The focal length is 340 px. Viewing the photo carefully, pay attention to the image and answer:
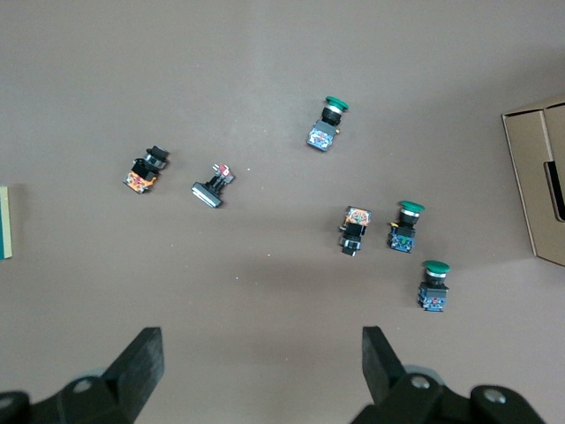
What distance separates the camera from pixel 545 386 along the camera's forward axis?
592 millimetres

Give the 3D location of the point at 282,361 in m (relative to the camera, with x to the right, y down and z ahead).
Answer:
(-0.004, 0.261, 0.597)

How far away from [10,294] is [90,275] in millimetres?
150

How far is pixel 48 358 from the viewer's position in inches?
23.82

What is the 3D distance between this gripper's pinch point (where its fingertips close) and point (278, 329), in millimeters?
449

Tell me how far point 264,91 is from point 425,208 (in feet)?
1.056

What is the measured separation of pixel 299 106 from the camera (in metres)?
0.539

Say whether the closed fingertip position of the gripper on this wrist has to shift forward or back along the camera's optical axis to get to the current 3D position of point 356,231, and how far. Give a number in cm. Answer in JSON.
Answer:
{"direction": "forward", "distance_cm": 37.7}

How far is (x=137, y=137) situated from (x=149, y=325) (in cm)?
32.9

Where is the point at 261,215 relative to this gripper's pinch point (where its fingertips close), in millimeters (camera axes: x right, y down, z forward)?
(-28, -55, 399)

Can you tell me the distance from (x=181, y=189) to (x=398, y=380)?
0.503 m

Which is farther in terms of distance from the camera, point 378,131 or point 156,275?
point 156,275

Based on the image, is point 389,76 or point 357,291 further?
point 357,291

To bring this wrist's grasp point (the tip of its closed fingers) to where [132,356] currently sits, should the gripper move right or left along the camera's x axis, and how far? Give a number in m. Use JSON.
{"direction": "left", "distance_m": 0.045}

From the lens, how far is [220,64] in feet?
1.748

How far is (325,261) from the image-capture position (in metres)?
0.572

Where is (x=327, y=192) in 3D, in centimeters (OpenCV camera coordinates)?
(6.8, -3.4, 55.6)

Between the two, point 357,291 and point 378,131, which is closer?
point 378,131

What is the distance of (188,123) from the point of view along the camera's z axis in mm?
545

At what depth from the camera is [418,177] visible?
550 millimetres

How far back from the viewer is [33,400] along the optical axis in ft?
2.023

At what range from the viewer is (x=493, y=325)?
0.580 metres

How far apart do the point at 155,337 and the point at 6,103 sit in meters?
0.606

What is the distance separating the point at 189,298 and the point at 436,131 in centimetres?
49.2

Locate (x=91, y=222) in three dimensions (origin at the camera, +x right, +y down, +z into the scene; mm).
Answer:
(-325, 15, 570)
